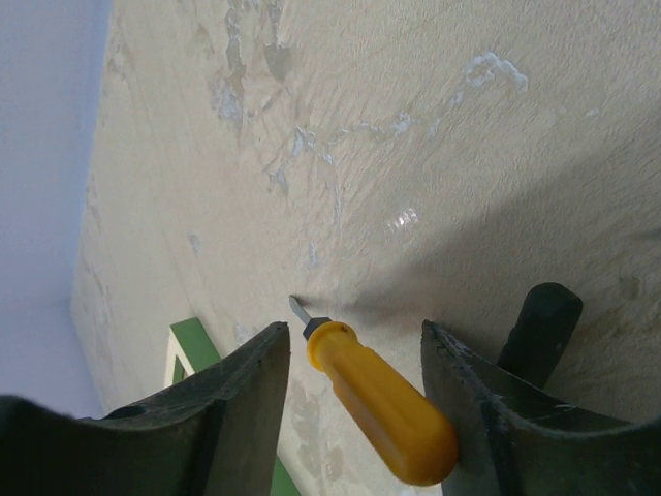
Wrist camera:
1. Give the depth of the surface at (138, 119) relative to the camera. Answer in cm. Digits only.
33.2
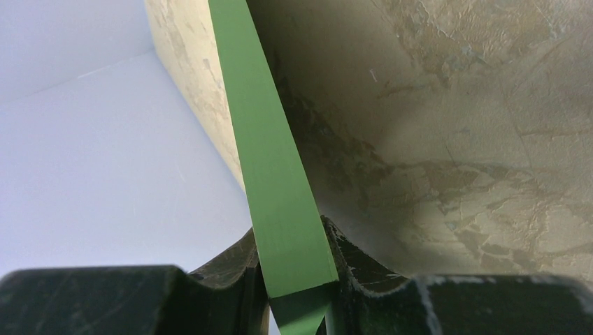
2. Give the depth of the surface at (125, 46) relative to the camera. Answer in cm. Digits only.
76.2
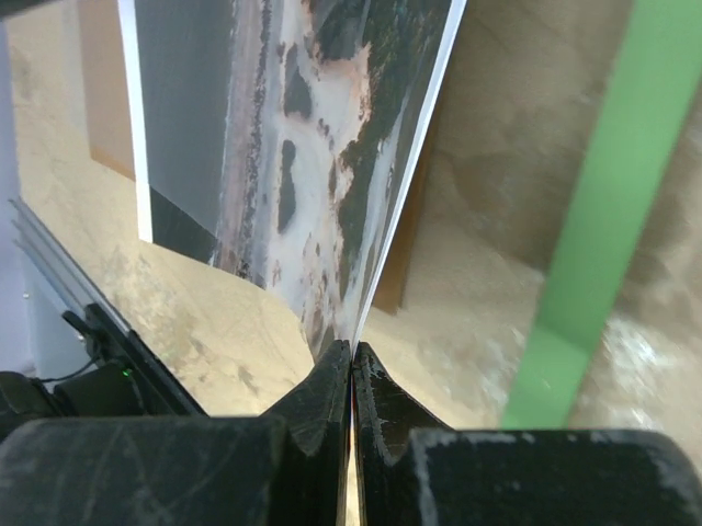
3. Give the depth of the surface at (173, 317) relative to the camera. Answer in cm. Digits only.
36.8
